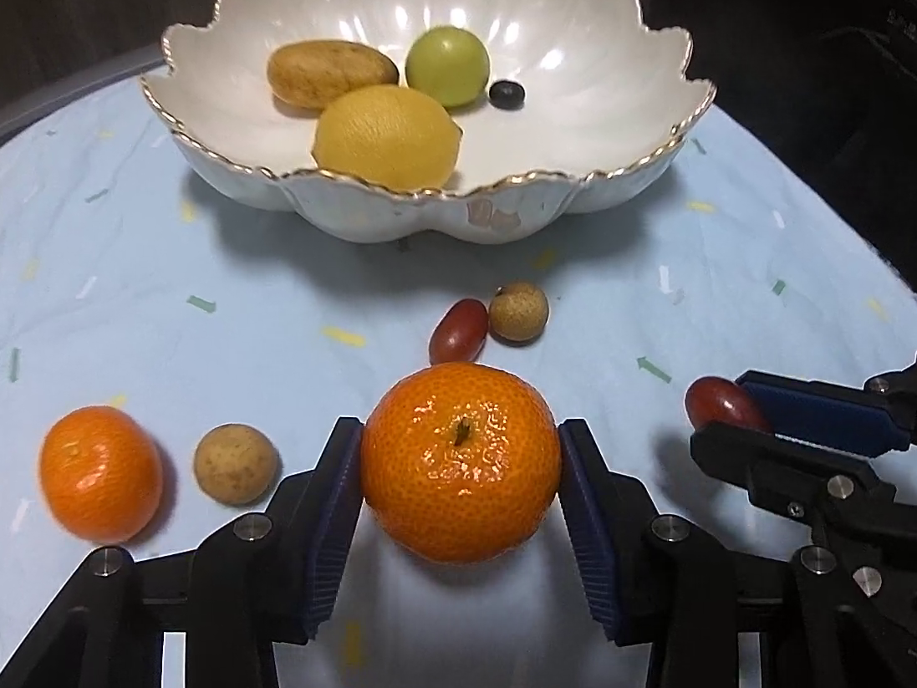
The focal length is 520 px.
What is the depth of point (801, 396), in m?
0.12
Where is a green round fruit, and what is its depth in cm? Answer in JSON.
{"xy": [445, 62], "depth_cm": 25.3}
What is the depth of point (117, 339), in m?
0.18
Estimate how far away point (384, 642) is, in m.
0.12
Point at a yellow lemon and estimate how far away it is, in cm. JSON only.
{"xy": [384, 134], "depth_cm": 18.6}
